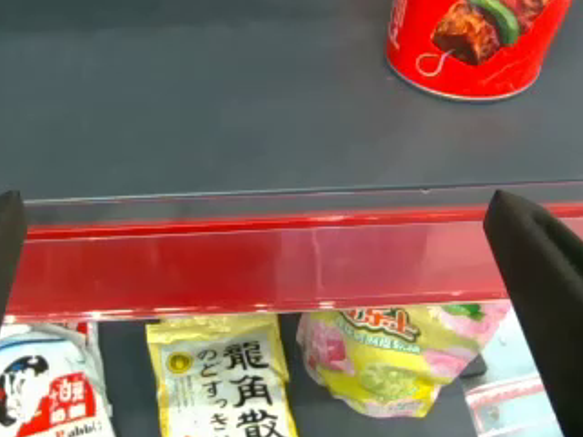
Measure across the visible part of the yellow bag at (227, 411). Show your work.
Real size ≈ 11.7 cm
Endpoints: (160, 419), (288, 405)
Apparent size = √((288 − 160)² + (419 − 405)²) = 129 px
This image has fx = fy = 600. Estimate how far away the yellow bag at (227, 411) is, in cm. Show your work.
Distance from the camera = focal length × real size ÷ apparent size = 600 × 11.7 ÷ 129 = 54.4 cm
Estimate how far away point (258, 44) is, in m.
0.273
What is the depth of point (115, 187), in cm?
21.6
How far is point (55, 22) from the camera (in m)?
0.295
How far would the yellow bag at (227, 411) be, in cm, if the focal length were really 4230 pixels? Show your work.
Distance from the camera = focal length × real size ÷ apparent size = 4230 × 11.7 ÷ 129 = 383.7 cm
